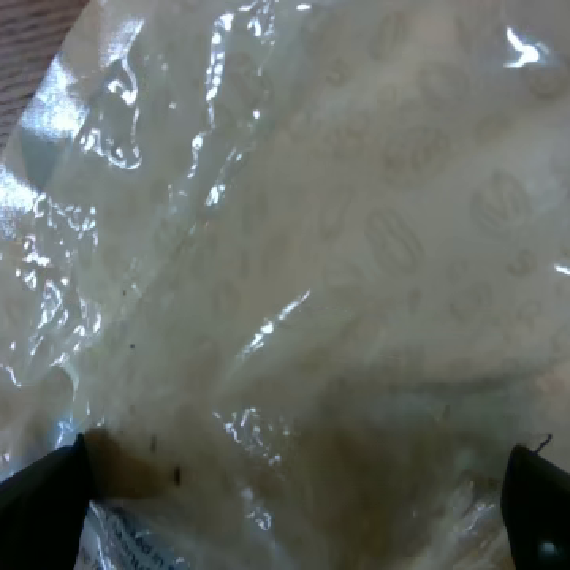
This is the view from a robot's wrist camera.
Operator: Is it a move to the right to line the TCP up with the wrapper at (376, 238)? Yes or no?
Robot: Yes
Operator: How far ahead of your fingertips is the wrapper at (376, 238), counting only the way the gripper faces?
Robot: 15 millimetres
